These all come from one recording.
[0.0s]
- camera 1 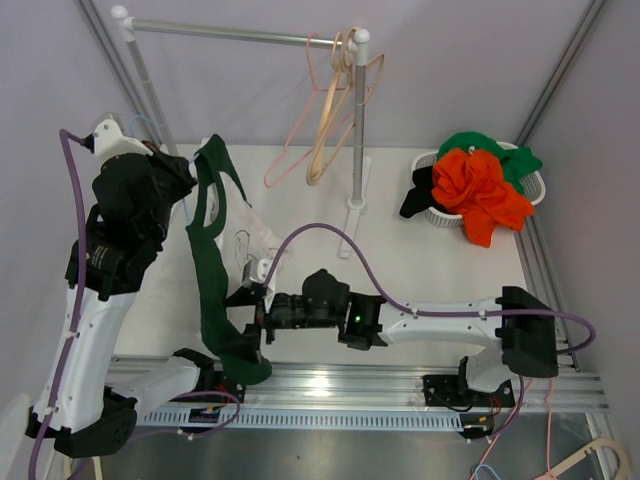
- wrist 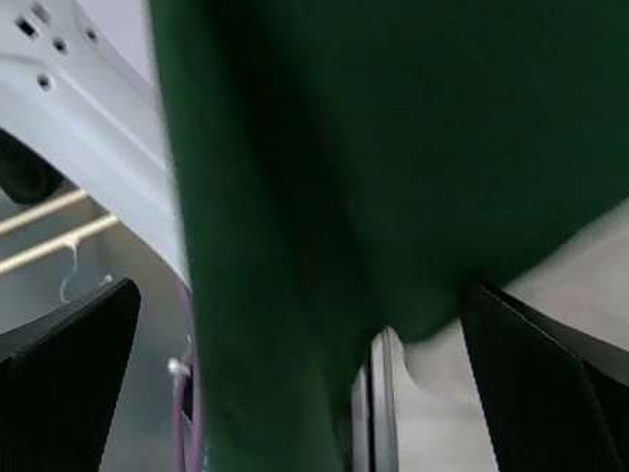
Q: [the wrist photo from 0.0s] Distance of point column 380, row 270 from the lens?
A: ~151 millimeters.
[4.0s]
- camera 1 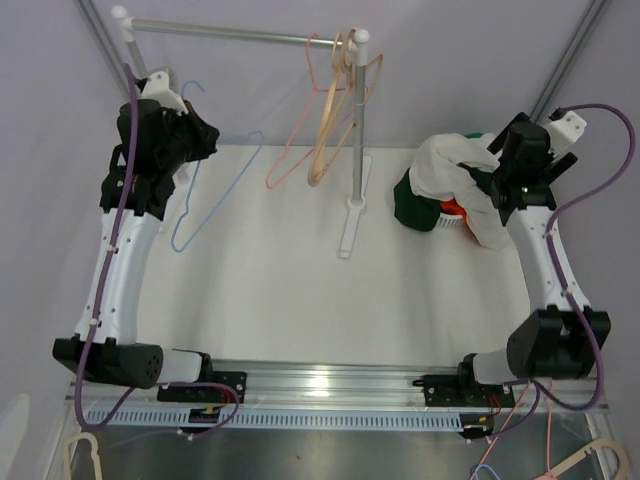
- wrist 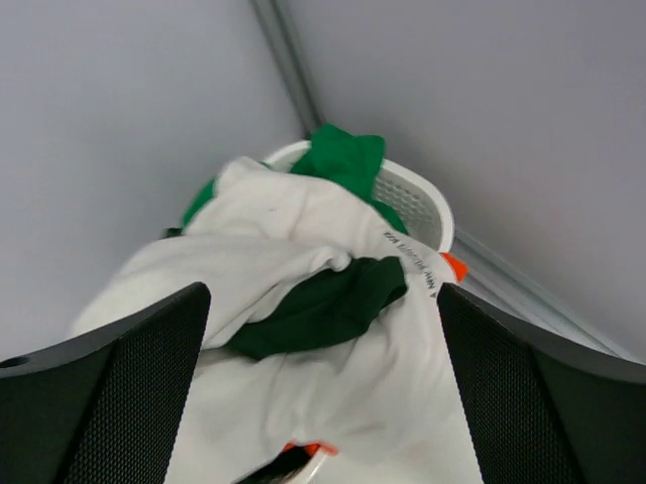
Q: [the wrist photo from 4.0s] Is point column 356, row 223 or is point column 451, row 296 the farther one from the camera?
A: Point column 356, row 223.
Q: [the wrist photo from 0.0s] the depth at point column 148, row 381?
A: ~452 millimeters.
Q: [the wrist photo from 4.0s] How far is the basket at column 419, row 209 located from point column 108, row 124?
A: ~341 millimeters.
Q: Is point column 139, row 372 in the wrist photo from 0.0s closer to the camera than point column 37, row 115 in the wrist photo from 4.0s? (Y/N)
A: N.
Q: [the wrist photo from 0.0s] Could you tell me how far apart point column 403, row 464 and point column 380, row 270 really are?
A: ~273 millimeters.
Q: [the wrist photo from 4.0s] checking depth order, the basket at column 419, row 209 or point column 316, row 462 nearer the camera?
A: Point column 316, row 462.
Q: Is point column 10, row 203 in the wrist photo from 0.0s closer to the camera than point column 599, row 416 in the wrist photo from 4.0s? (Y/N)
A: N.
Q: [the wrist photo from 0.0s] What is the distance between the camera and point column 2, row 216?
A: ~611 millimeters.
